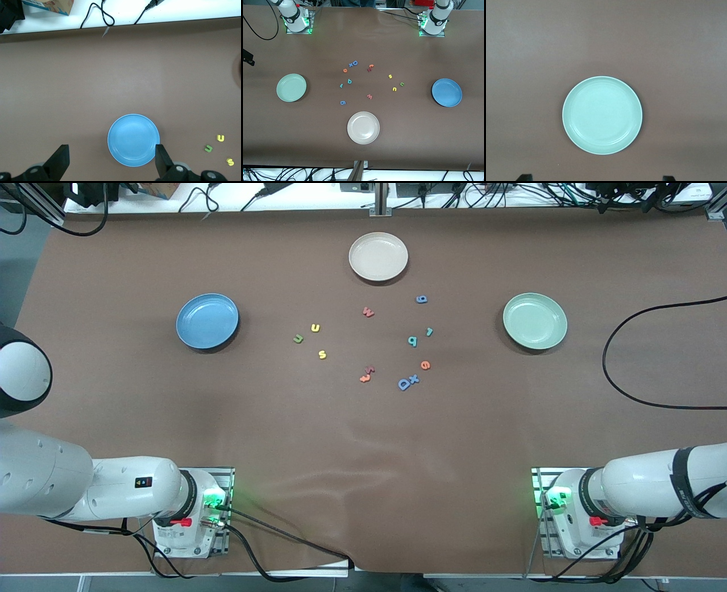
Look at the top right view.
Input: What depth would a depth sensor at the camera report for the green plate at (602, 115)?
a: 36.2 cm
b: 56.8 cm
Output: b
